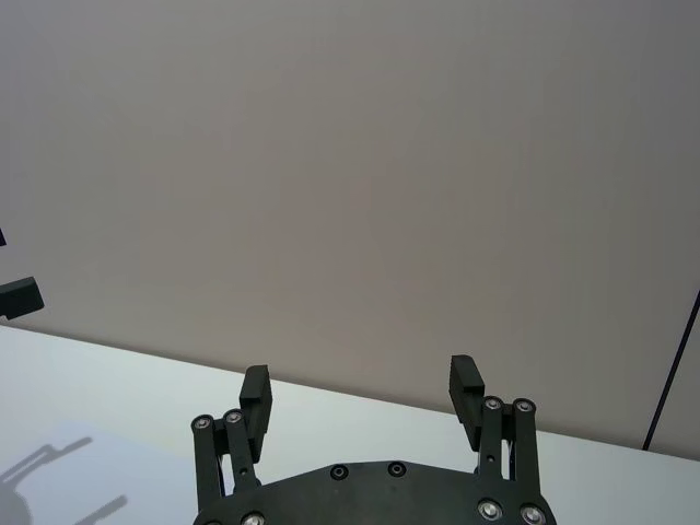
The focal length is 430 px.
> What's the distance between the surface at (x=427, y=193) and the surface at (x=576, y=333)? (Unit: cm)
About 18.2cm apart.
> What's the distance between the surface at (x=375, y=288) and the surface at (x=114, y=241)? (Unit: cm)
About 29.9cm apart.
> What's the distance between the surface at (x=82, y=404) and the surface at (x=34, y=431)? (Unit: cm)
About 4.6cm apart.
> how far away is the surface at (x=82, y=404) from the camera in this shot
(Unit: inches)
Approximately 17.6in.
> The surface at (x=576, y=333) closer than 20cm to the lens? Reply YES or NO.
NO.
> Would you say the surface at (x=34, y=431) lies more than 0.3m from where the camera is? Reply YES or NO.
YES.
